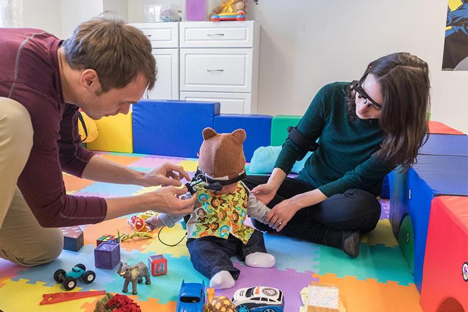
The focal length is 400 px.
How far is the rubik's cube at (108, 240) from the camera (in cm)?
124.8
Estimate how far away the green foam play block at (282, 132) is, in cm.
232.6
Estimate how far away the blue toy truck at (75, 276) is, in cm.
107.9
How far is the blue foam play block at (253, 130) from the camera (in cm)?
238.3
